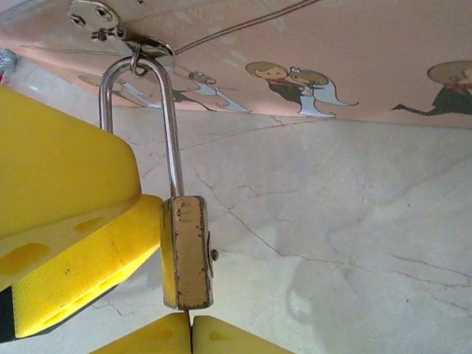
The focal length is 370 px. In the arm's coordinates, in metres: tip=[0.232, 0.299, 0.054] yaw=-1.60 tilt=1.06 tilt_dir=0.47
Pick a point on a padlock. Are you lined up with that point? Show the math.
Padlock: at (188, 251)
Going straight down, the gripper lands at: (191, 334)
Offset right in the picture ≈ 0.009 m
Offset up in the picture ≈ 0.017 m
Picture right, in the arm's axes = (cos(yaw), sin(yaw)) = (cos(-1.60), sin(-1.60)) = (-0.029, -1.000)
Picture up, in the arm's axes = (-sin(yaw), cos(yaw)) = (1.000, -0.029)
Move = offset right × picture right + offset up × picture up = 0.009 × (-0.029, -1.000) + 0.017 × (1.000, -0.029) = (0.017, -0.009) m
Goal = tip + move = (0.232, 0.299) + (0.017, -0.009) = (0.249, 0.290) m
Length of the move = √(0.017² + (-0.009)²) = 0.019 m
Lined up (within 0.02 m)? 0.019 < 0.02, so yes
